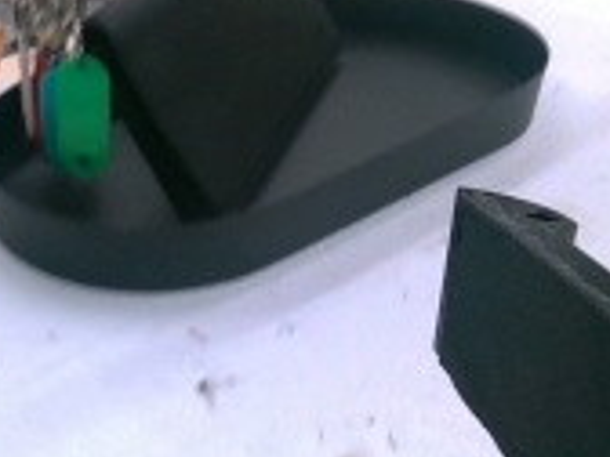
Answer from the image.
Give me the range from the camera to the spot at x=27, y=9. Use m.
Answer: I'd estimate 0.285 m.
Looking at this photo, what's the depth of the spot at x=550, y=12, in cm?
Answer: About 54.2 cm.
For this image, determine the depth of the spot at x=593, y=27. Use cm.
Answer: 52.1 cm or so.
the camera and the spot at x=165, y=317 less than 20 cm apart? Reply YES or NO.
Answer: NO
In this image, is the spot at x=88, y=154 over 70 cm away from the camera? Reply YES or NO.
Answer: NO
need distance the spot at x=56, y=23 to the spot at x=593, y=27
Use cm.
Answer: 35.7 cm or so.
